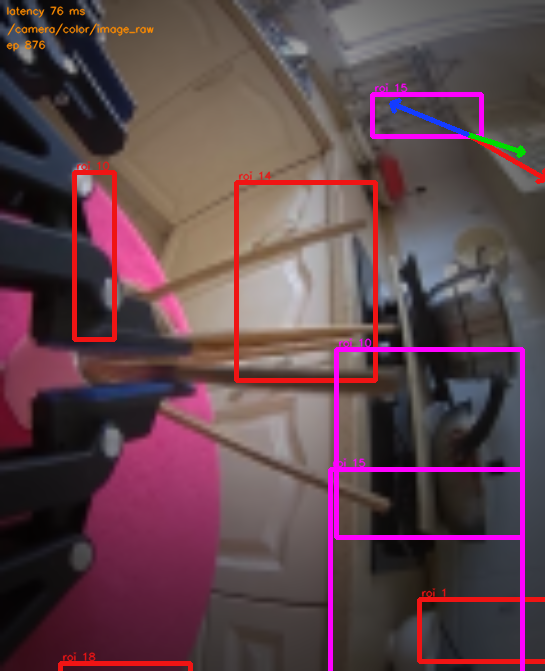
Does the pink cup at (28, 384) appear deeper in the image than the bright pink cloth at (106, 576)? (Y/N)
N

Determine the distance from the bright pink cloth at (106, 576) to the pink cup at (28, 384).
15.9 centimeters

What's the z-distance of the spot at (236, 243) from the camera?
104.1 centimeters

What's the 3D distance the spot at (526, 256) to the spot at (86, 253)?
142.5 centimeters

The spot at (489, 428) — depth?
47.3 centimeters

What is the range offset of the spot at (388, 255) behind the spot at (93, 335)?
129.3 centimeters

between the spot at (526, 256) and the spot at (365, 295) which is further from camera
The spot at (526, 256)

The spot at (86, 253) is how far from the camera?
6.7 centimeters

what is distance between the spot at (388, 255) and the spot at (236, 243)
64.3 centimeters

